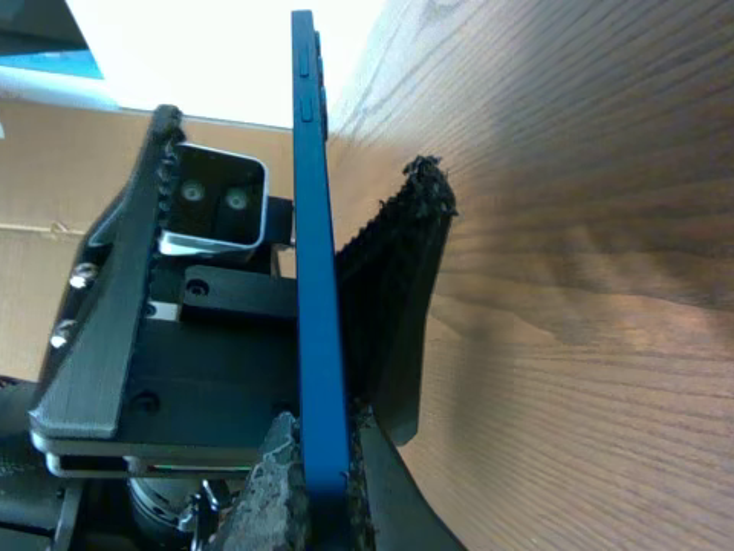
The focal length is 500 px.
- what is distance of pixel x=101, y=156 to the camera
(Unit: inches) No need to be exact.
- ~30in
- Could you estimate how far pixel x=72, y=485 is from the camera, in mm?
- ~166mm
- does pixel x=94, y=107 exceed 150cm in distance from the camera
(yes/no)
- no
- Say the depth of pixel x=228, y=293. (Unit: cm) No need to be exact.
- ~15cm
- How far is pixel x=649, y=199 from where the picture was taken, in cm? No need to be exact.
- ~17cm
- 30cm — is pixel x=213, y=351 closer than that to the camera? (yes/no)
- yes
